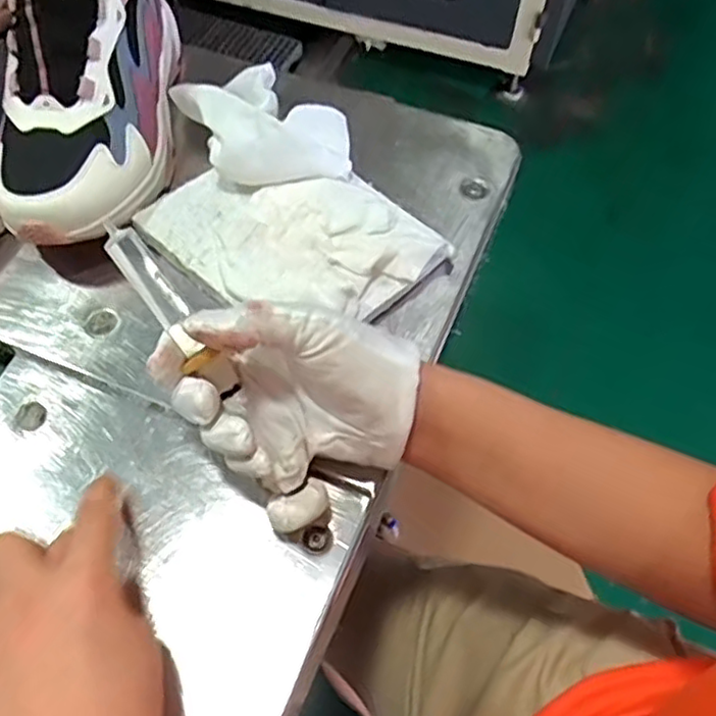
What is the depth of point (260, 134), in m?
0.44
